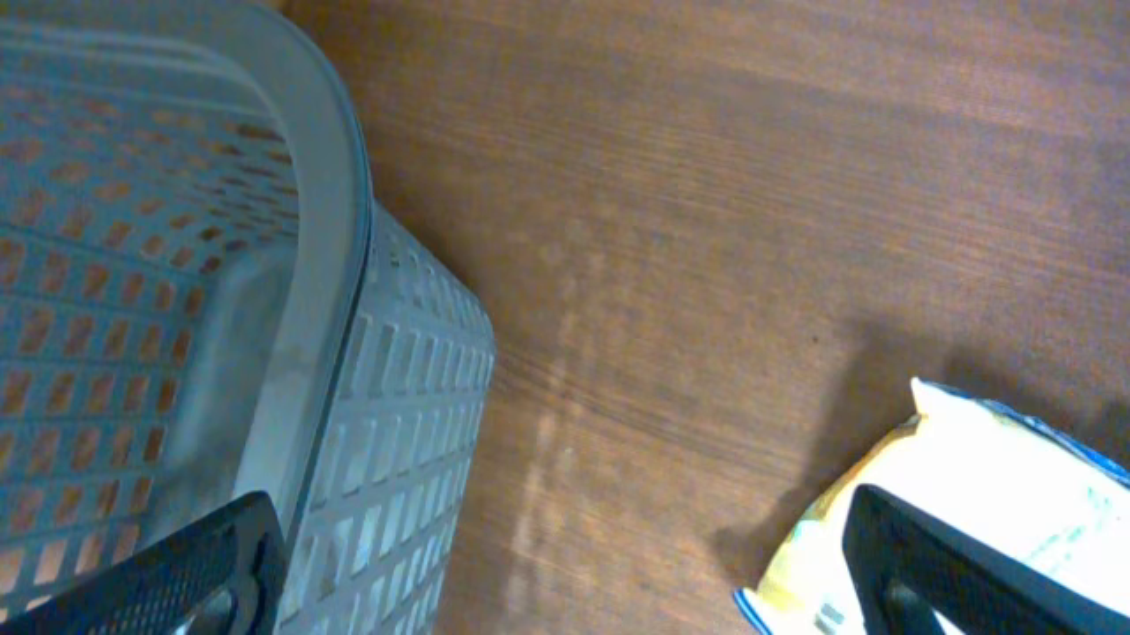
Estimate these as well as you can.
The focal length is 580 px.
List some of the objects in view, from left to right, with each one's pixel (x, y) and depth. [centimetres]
- gray plastic basket: [207, 298]; 43.7 cm
- white plastic bag: [1012, 482]; 31.5 cm

